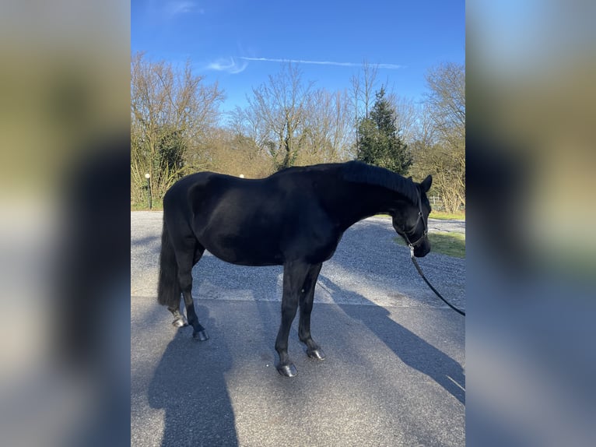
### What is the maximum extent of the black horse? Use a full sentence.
Lengthwise, the black horse comes in at around 2.25 m.

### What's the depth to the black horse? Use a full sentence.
Along the camera's viewing axis, the black horse is 3.34 m out.

